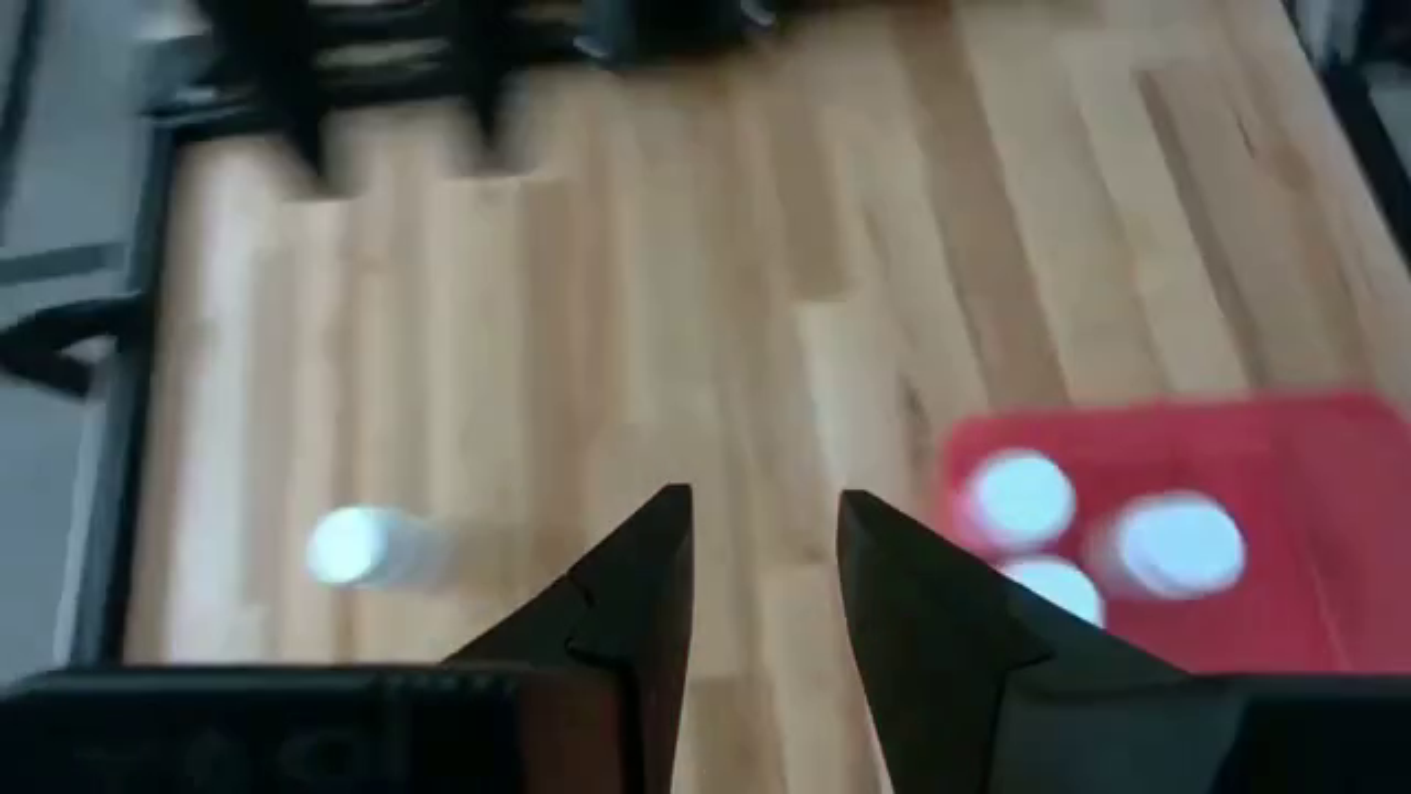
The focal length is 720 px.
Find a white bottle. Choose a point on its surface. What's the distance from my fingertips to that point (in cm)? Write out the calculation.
Where the fingertips would meet: at (776, 527), depth ≈ 11.0 cm
White bottle: at (1169, 550), depth ≈ 28.1 cm
Forward = object depth - fingertip depth = 28.1 - 11.0 = 17.1 cm
Right of the fingertips ≈ 17.2 cm
Down from the fingertips ≈ 4.0 cm
Straight-line distance = √(forward² + right² + down²) = √(17.1² + 17.2² + 4.0²) = 24.6 cm
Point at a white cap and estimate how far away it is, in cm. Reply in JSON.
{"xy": [1065, 581], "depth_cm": 28.1}
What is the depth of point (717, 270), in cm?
41.9
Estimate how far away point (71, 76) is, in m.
0.524
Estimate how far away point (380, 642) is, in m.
0.383
